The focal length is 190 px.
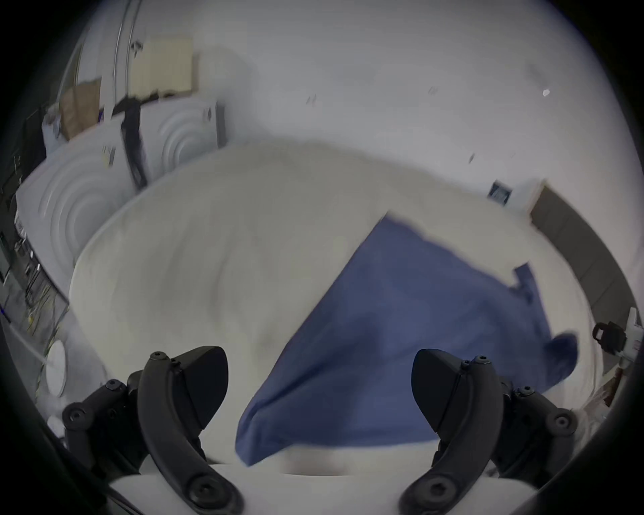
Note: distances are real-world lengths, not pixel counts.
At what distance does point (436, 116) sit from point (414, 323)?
108.1cm

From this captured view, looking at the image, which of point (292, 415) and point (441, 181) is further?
point (441, 181)

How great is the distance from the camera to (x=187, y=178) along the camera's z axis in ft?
1.75

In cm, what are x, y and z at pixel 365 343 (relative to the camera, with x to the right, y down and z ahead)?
(5.9, 11.6, 24.0)

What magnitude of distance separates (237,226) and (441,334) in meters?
0.43

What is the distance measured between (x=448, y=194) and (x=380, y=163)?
366mm

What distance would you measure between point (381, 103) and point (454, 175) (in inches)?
23.13

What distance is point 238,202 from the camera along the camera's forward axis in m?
0.44

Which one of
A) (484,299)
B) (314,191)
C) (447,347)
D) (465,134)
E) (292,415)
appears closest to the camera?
(292,415)

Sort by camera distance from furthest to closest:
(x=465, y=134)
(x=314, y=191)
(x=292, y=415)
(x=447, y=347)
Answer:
1. (x=465, y=134)
2. (x=314, y=191)
3. (x=447, y=347)
4. (x=292, y=415)

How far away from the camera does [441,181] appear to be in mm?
868

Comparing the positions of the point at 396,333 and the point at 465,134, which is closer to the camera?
the point at 396,333

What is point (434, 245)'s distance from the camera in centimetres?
40.9

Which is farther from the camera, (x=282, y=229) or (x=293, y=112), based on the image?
(x=293, y=112)

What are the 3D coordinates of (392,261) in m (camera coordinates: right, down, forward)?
(0.135, 0.005, 0.352)

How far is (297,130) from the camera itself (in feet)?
3.21

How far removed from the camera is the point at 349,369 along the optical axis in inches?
8.42

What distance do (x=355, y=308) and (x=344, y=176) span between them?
0.51 meters

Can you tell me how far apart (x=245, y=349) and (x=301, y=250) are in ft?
0.64

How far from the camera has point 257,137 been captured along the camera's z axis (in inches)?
41.25

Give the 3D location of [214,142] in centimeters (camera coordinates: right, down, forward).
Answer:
(-69.5, -74.9, 95.8)

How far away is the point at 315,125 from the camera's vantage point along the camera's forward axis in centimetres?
93.3

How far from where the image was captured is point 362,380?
205mm
